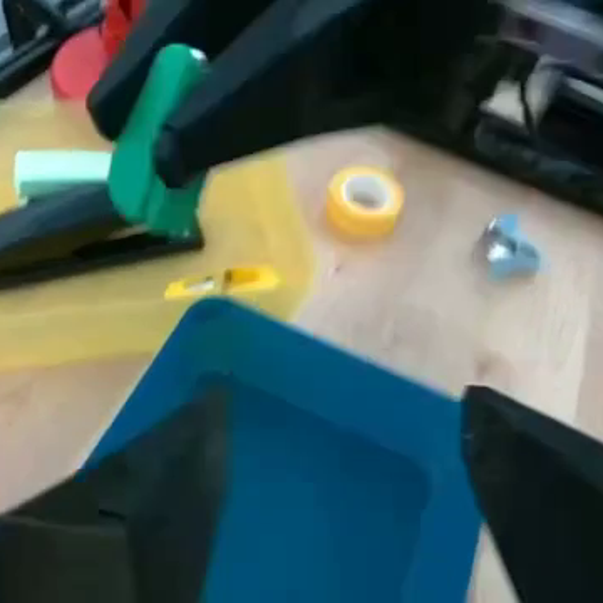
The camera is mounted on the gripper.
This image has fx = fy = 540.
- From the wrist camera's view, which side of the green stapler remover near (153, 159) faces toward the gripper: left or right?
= right
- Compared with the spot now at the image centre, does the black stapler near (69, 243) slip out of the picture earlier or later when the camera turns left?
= later
